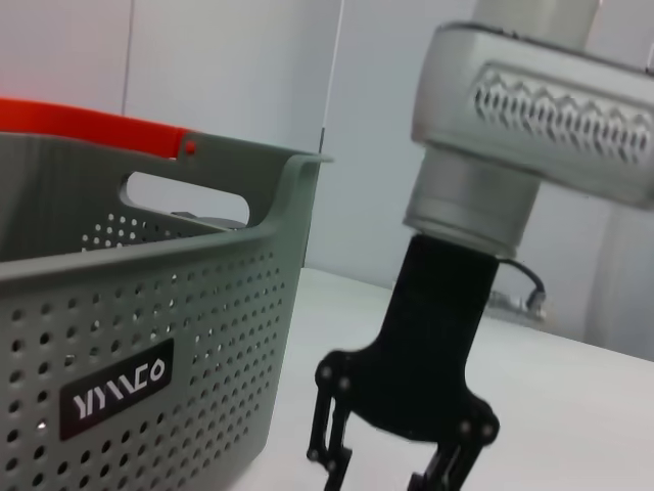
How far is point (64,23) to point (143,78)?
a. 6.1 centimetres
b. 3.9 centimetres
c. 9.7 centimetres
c
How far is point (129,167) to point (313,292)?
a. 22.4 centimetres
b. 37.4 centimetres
b
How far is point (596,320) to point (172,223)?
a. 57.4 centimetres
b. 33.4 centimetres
a
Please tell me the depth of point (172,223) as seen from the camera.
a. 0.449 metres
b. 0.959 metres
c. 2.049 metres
a
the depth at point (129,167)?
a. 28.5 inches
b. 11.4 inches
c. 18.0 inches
c
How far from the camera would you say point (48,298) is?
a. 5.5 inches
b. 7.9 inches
b
